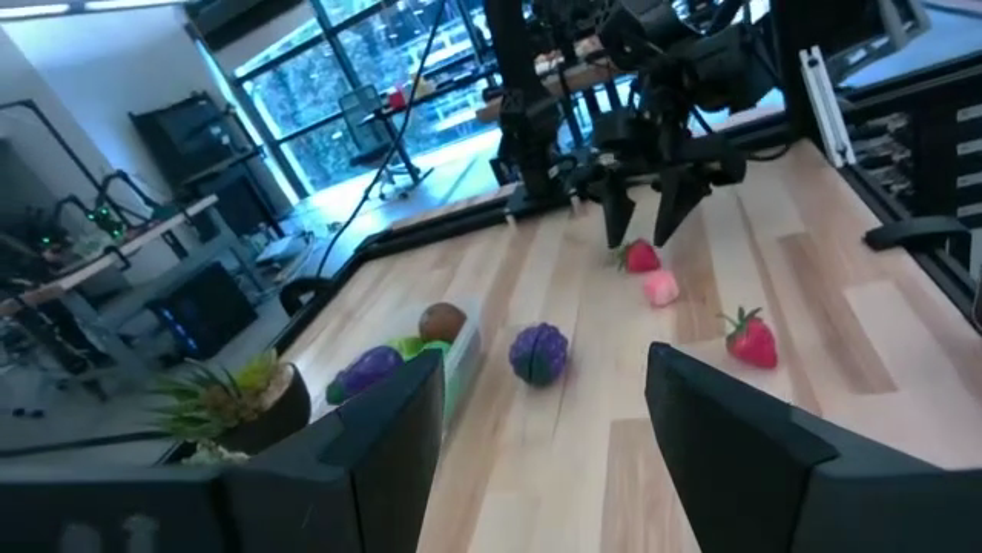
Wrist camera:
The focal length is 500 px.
to line up with the gripper, the brown kiwi-like toy fruit seen at (441, 321) should go in the frame to the right.
The translation of the ball seen at (537, 354) that puts it where the brown kiwi-like toy fruit seen at (441, 321) is, in camera coordinates, is 87mm to the left, 21mm up and 65mm forward.
